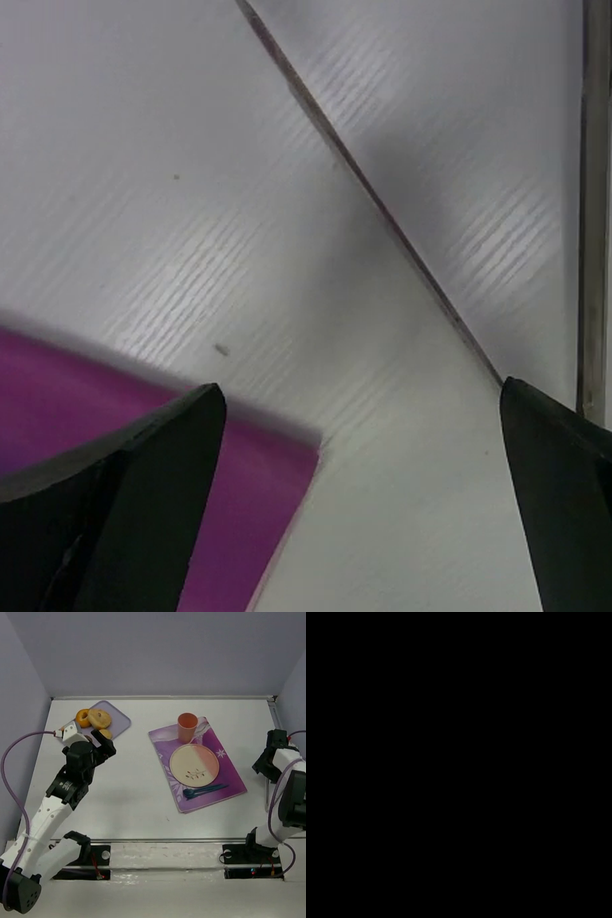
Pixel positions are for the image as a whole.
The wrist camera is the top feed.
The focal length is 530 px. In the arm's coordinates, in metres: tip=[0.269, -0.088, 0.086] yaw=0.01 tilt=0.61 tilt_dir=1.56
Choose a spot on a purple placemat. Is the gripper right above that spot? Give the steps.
Purple placemat: at (30, 389)
Going straight down, the gripper lands at: (365, 331)
Offset right in the image ≈ -0.132 m
Offset up in the image ≈ -0.019 m
Image right, in the arm's axes = (cos(yaw), sin(yaw)) = (cos(0.01), sin(0.01)) = (1.000, 0.010)
Image up, in the arm's axes = (-sin(yaw), cos(yaw)) = (-0.010, 1.000)
Move = offset right · image right + offset up · image up = -0.132 · (1.000, 0.010) + (-0.019) · (-0.010, 1.000) = (-0.132, -0.020) m
Goal = tip + move = (0.269, -0.088) + (-0.132, -0.020) = (0.137, -0.108) m
Length of the move = √((-0.132)² + (-0.020)²) = 0.134 m
Lined up (within 0.02 m)? 0.134 ≥ 0.02, so no
